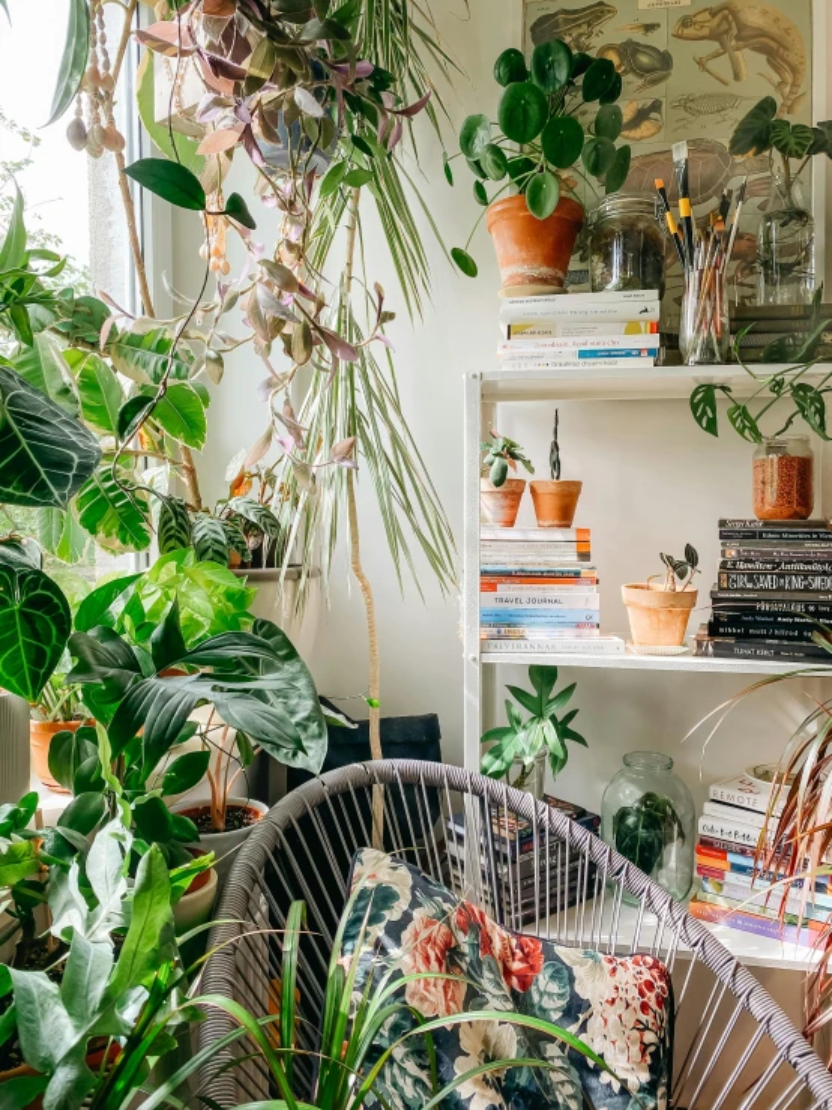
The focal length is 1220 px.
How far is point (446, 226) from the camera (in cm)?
228.6
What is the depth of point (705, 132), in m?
2.139
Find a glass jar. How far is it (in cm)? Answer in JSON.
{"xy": [652, 820], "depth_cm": 198.6}
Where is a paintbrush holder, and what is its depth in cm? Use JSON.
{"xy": [705, 319], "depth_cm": 194.5}
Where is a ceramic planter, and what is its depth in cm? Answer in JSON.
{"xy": [533, 241], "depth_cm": 201.6}
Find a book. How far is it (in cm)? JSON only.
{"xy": [562, 646], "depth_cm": 197.9}
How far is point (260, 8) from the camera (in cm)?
130.2
